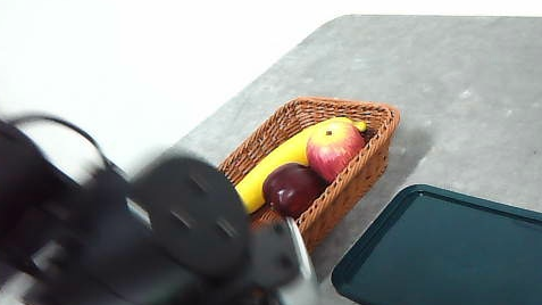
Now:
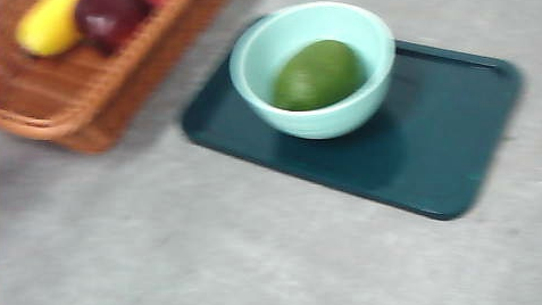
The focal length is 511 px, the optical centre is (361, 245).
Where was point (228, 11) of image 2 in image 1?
[383, 180]
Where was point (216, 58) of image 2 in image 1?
[367, 221]
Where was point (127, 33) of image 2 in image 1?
[300, 202]
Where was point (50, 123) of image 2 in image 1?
hidden
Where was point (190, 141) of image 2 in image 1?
[336, 293]
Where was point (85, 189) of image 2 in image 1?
out of view
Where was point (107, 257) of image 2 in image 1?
out of view
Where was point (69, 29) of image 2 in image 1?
[260, 196]
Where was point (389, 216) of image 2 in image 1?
out of view
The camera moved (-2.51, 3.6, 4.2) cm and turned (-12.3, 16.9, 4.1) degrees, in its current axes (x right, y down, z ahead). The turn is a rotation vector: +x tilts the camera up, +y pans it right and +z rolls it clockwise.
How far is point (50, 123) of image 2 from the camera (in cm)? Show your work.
In image 1: hidden, so can't triangulate
Depth ≈ 38.5 cm
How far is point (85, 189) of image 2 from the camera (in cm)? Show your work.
In image 1: out of view, so can't triangulate
Depth ≈ 43.4 cm
